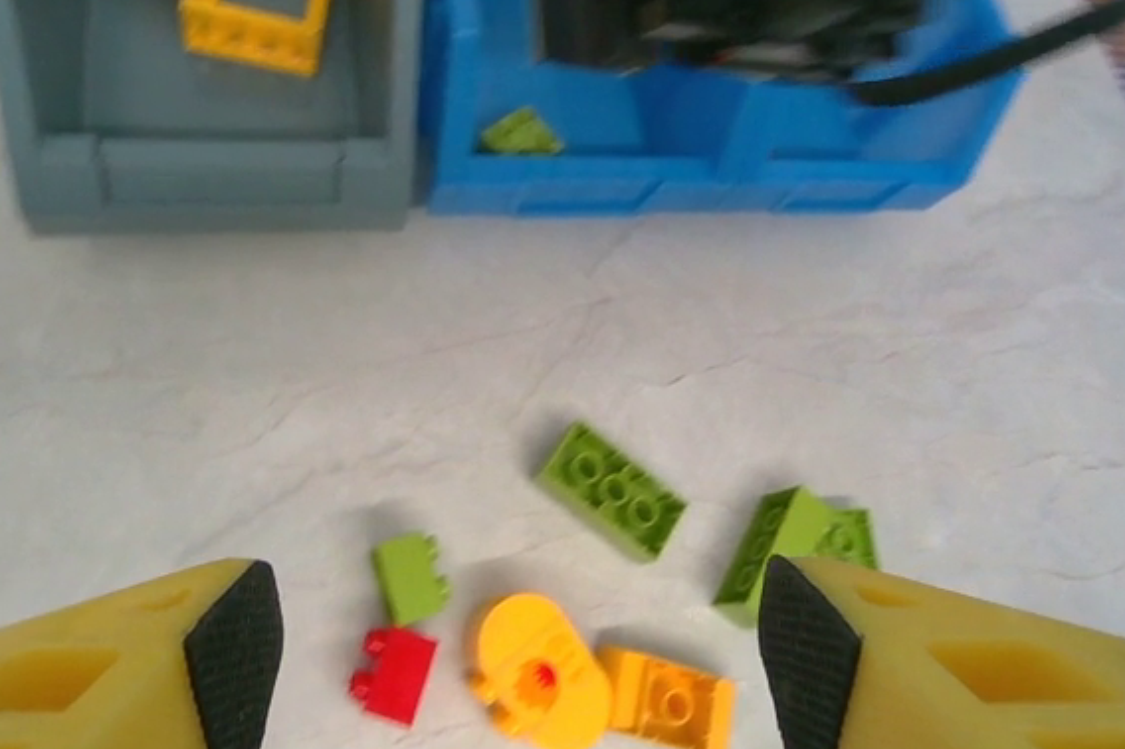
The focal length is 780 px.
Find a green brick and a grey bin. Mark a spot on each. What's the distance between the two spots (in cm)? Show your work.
Green brick: at (613, 488), depth ≈ 35.4 cm
Grey bin: at (210, 175), depth ≈ 31.1 cm
Difference in the image plane ≈ 21.5 cm
Depth difference = 35.4 - 31.1 = 4.3 cm
Straight-line distance = √(difference in the image plane² + depth difference²) = √(21.5² + 4.3²) = 21.9 cm
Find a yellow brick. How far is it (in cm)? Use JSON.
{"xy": [666, 702], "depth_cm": 32.5}
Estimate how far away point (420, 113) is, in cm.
34.9
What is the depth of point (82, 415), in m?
0.316
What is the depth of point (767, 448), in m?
0.400
